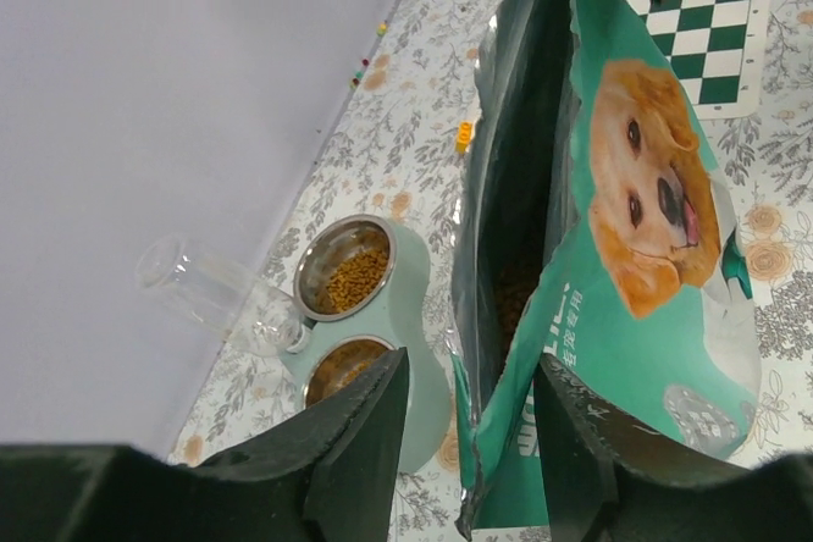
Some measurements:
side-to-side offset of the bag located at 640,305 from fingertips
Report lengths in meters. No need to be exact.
Around 0.07 m right.
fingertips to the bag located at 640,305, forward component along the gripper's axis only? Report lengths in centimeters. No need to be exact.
6 cm along the approach axis.
